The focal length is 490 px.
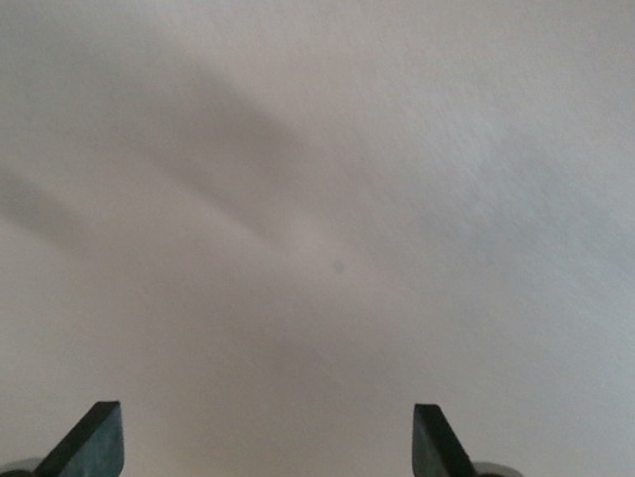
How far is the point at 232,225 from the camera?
0.727 ft

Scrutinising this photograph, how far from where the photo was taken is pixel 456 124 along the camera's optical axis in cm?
21.1

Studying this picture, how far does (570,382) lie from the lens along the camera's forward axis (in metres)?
0.28

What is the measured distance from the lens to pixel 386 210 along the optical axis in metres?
0.22

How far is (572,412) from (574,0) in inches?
8.55

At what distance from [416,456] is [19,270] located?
191 mm

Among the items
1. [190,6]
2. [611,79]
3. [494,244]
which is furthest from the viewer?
[494,244]

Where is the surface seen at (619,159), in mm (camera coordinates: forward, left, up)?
(223, -134, 35)

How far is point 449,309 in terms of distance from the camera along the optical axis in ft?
0.82

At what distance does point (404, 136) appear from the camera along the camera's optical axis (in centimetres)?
21.1

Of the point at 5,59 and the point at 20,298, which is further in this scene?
the point at 20,298

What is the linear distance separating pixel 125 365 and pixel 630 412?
284 millimetres

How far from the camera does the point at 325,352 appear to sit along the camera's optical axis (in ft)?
0.83

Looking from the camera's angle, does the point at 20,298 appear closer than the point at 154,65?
No

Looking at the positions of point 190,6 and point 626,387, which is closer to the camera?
point 190,6

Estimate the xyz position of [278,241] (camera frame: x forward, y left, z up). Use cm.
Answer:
(22.6, 1.8, -0.1)

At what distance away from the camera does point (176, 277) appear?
0.754ft

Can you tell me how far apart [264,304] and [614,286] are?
17.5cm

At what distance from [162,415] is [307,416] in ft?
0.26

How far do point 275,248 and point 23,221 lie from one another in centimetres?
11.3

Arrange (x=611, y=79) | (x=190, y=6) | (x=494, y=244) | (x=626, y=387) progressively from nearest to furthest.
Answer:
(x=190, y=6)
(x=611, y=79)
(x=494, y=244)
(x=626, y=387)

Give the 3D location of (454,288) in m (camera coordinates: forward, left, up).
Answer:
(0.244, -0.067, -0.024)

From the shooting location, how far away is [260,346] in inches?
9.82
